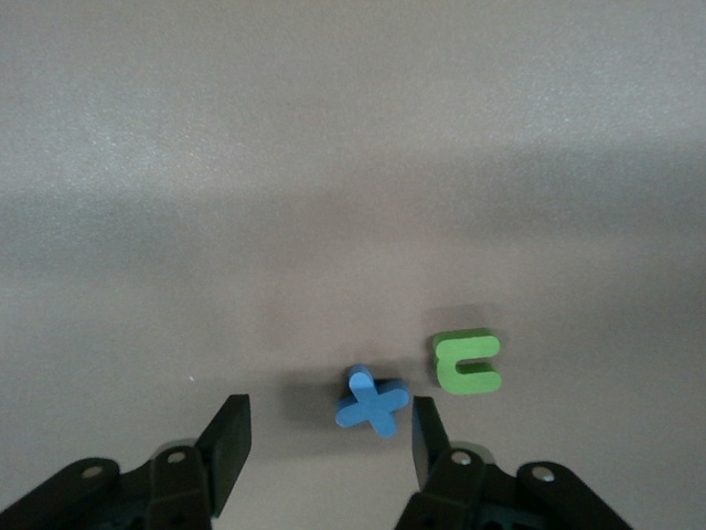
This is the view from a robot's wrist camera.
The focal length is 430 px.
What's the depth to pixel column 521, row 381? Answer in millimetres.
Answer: 171 mm.
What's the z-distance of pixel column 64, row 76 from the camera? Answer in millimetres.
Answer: 147 mm.
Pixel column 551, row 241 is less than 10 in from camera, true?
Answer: Yes.
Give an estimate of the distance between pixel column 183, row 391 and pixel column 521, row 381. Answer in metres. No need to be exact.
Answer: 0.14 m.
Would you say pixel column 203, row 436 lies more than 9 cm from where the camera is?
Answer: Yes.
